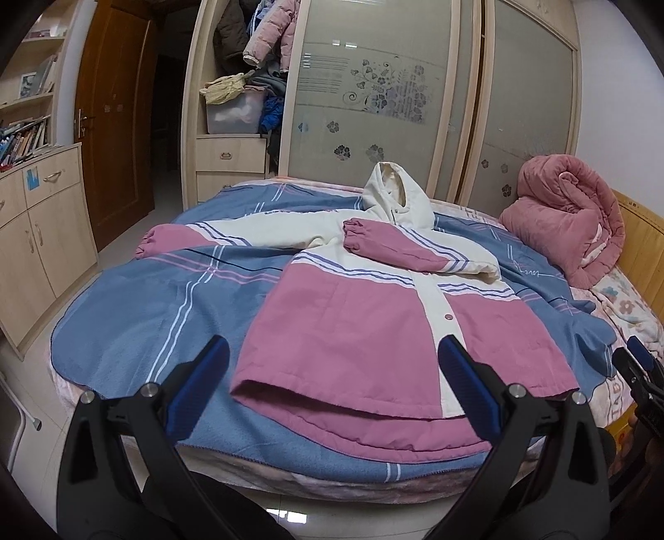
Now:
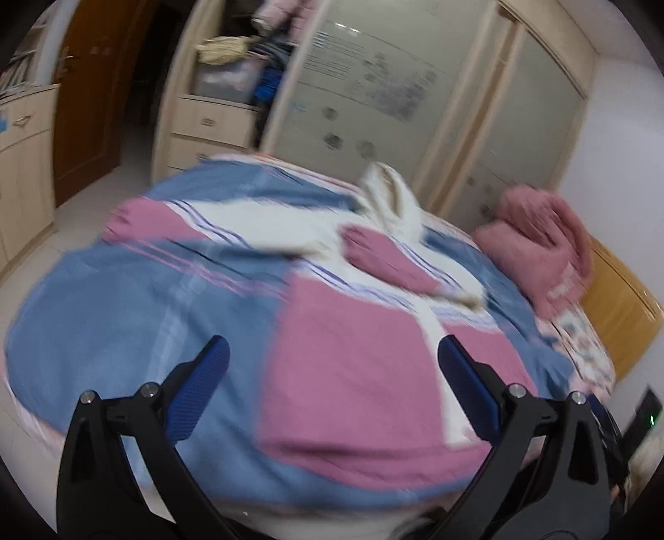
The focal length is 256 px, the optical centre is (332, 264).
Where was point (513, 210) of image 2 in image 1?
[531, 182]
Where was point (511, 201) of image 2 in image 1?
[527, 174]
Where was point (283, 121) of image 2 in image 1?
[292, 143]
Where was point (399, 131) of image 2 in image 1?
[402, 129]
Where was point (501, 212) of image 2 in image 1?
[522, 188]
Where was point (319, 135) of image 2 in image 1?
[328, 148]
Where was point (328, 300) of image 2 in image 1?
[320, 281]
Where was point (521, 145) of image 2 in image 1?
[525, 116]
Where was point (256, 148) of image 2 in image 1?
[275, 172]
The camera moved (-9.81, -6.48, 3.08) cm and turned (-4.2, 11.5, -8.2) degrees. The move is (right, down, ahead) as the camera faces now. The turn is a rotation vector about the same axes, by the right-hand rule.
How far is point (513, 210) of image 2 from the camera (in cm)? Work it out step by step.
Same point in image 1: (531, 182)
Lens distortion: too large to triangulate
Depth: about 101.1 cm
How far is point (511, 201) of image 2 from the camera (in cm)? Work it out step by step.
Same point in image 1: (527, 174)
Lens distortion: too large to triangulate
Depth: about 103.9 cm
